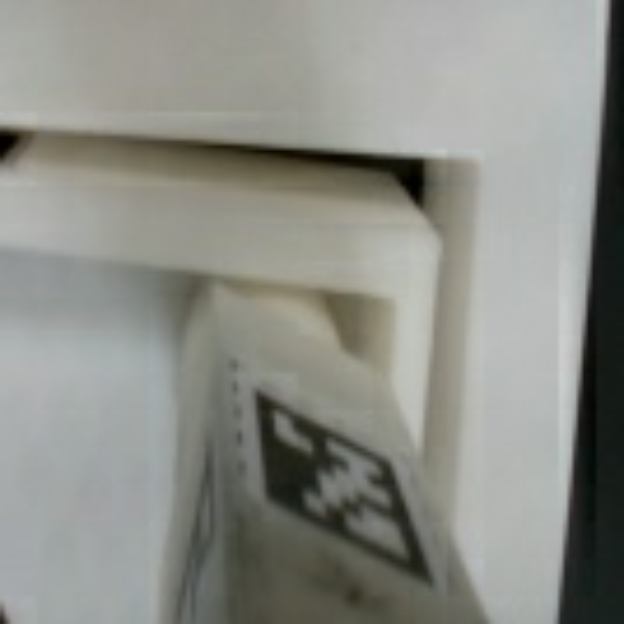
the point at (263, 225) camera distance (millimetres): 117
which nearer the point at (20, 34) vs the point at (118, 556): point at (20, 34)
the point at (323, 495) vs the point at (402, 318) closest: point at (323, 495)
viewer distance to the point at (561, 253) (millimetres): 127
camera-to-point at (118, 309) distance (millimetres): 142
